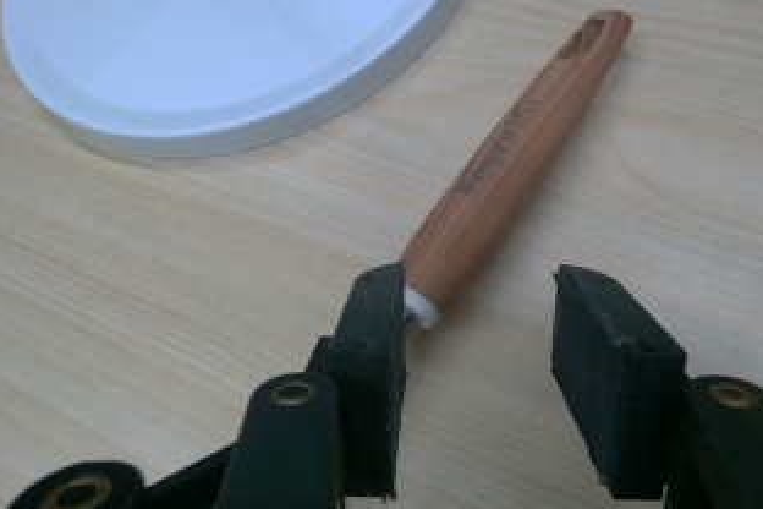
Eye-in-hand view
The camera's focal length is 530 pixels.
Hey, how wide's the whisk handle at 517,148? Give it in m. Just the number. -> 0.019
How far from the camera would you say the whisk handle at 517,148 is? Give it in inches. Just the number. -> 6.0
